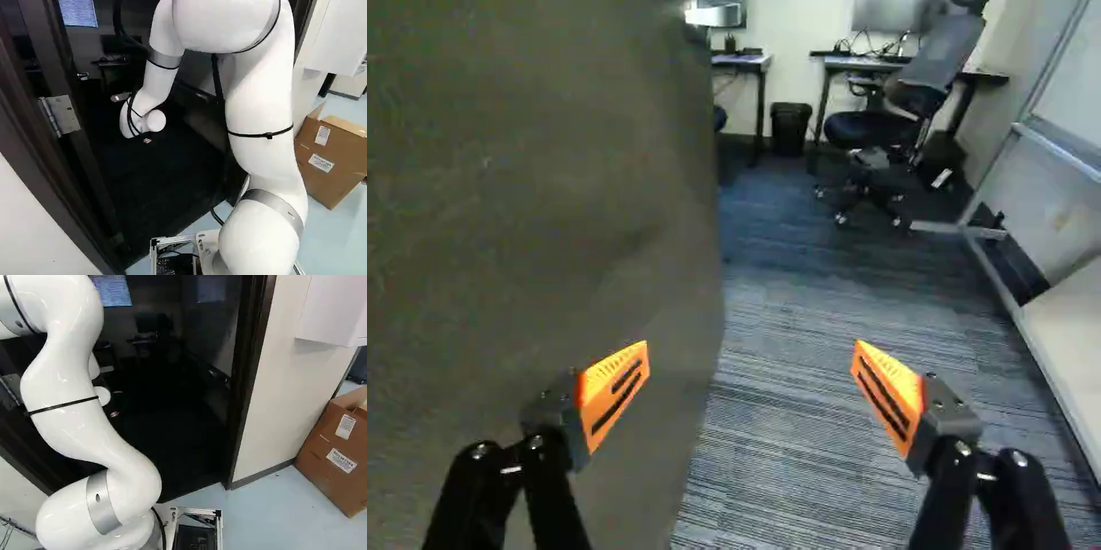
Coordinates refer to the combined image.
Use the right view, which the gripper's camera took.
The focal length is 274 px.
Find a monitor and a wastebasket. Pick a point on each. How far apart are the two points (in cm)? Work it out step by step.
Monitor: pixel (889, 15), depth ≈ 188.5 cm
Wastebasket: pixel (790, 128), depth ≈ 244.4 cm
Offset in the image plane ≈ 79.0 cm
Depth offset = 244.4 - 188.5 = 55.9 cm
Straight-line distance = sqrt(offset in the image plane^2 + depth offset^2) = sqrt(79.0^2 + 55.9^2) = 96.8 cm
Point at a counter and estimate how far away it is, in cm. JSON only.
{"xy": [859, 64], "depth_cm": 180.8}
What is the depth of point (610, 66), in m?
0.27
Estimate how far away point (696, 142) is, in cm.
54.4
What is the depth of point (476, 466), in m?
0.09
